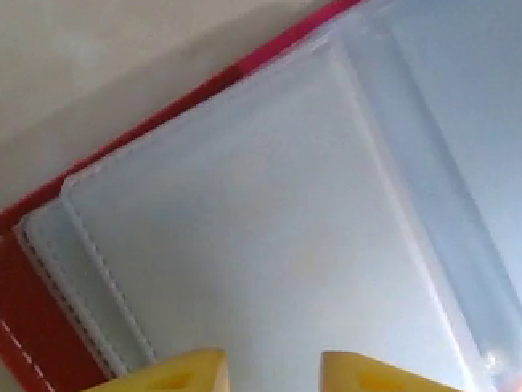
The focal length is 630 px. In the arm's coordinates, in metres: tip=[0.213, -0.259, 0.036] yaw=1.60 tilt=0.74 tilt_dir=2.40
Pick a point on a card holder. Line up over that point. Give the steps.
Card holder: at (409, 179)
Where the gripper would land: (232, 361)
Error right in the image ~ 0.038 m
Error up in the image ~ 0.030 m
Image right, in the arm's axes = (cos(yaw), sin(yaw)) = (cos(1.60), sin(1.60)) = (-0.029, 1.000)
Image up, in the arm's axes = (-sin(yaw), cos(yaw)) = (-1.000, -0.029)
Move = error right * image right + error up * image up = 0.038 * (-0.029, 1.000) + 0.030 * (-1.000, -0.029) = (-0.031, 0.037) m
Goal = tip + move = (0.213, -0.259) + (-0.031, 0.037) = (0.182, -0.222) m
Length of the move = sqrt((-0.031)**2 + 0.037**2) = 0.048 m
Lined up to begin with (within 0.02 m)? 0.048 >= 0.02, so no
